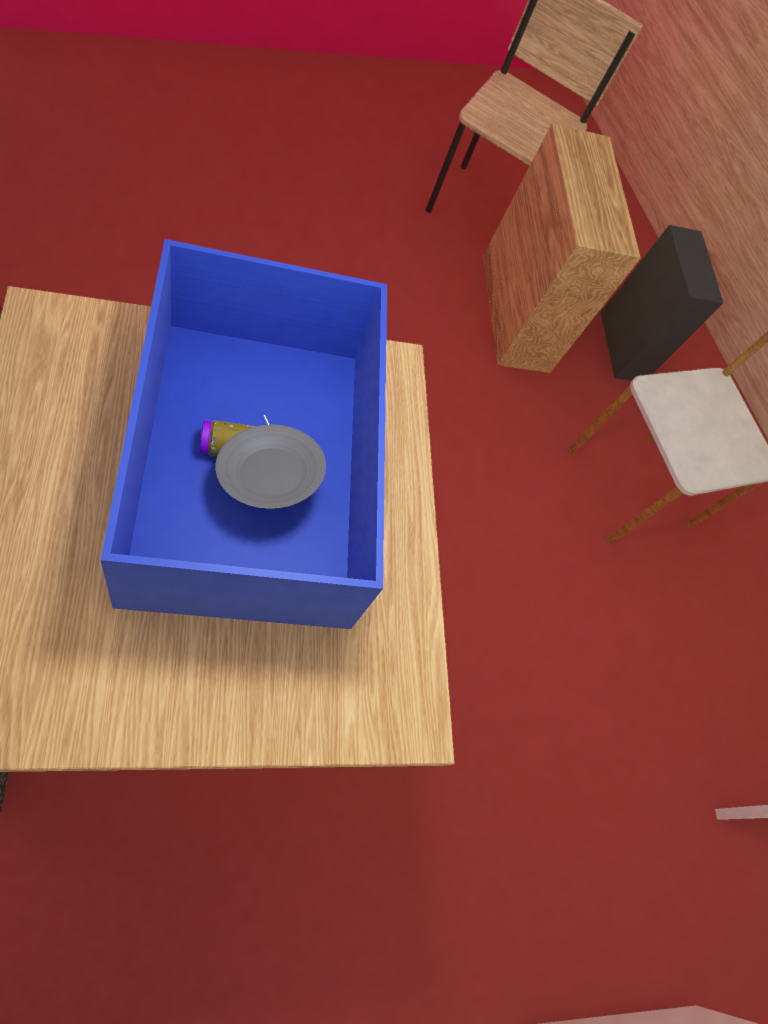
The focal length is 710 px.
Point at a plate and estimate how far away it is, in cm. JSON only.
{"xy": [270, 466], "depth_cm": 125.6}
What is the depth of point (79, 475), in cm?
123.9
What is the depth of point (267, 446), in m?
1.281
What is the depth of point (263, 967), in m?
1.770
